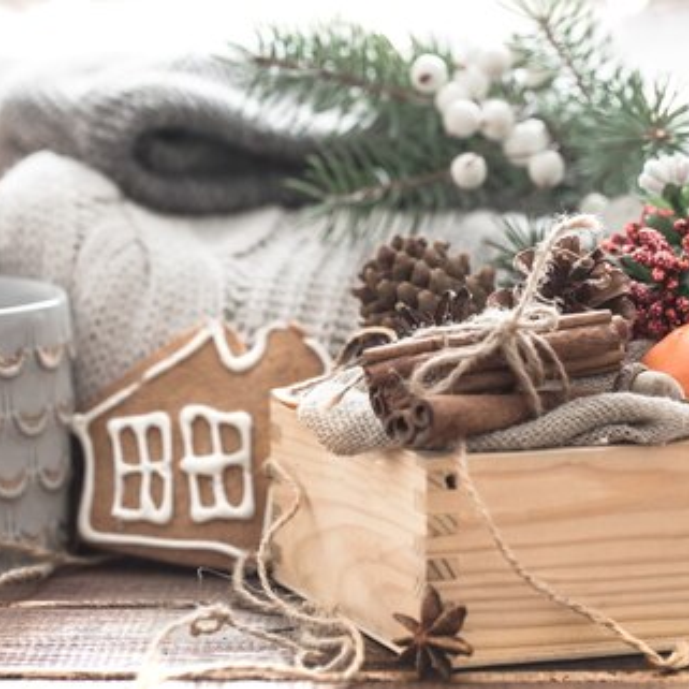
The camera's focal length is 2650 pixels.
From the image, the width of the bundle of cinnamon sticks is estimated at 3 centimeters.
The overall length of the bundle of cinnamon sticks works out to 9 centimeters.
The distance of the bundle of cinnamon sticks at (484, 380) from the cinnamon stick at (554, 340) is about 3 centimeters.
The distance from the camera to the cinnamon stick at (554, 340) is 90 centimeters.
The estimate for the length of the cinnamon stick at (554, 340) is 9 centimeters.
